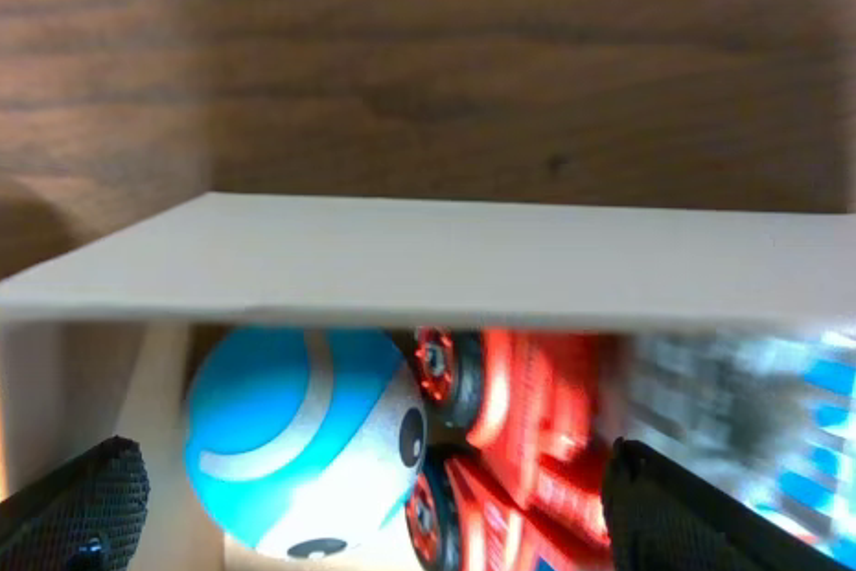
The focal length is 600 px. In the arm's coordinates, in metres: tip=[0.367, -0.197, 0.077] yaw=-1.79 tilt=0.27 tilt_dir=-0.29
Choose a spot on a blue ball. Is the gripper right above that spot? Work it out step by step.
Blue ball: pixel (308, 428)
Going straight down, the gripper lands at: (359, 408)
Offset right in the picture ~ -0.010 m
Offset up in the picture ~ -0.003 m
Picture right, in the arm's axes = (cos(yaw), sin(yaw)) = (cos(-1.79), sin(-1.79)) = (-0.217, -0.976)
Picture up, in the arm's axes = (-sin(yaw), cos(yaw)) = (0.976, -0.217)
Move = offset right * picture right + offset up * picture up = -0.010 * (-0.217, -0.976) + (-0.003) * (0.976, -0.217) = (-0.001, 0.010) m
Goal = tip + move = (0.367, -0.197) + (-0.001, 0.010) = (0.366, -0.187) m
Distance to move = sqrt((-0.001)**2 + 0.010**2) = 0.010 m
Lined up (within 0.02 m)? 0.010 < 0.02, so yes
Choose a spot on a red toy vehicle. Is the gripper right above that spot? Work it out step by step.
Red toy vehicle: pixel (507, 395)
Going straight down, the gripper lands at: (359, 408)
Offset right in the picture ~ 0.034 m
Offset up in the picture ~ -0.004 m
Picture right, in the arm's axes = (cos(yaw), sin(yaw)) = (cos(-1.79), sin(-1.79)) = (-0.217, -0.976)
Picture up, in the arm's axes = (-sin(yaw), cos(yaw)) = (0.976, -0.217)
Move = offset right * picture right + offset up * picture up = 0.034 * (-0.217, -0.976) + (-0.004) * (0.976, -0.217) = (-0.011, -0.032) m
Goal = tip + move = (0.367, -0.197) + (-0.011, -0.032) = (0.356, -0.229) m
Distance to move = sqrt((-0.011)**2 + (-0.032)**2) = 0.034 m
Lined up (within 0.02 m)? 0.034 >= 0.02, so no
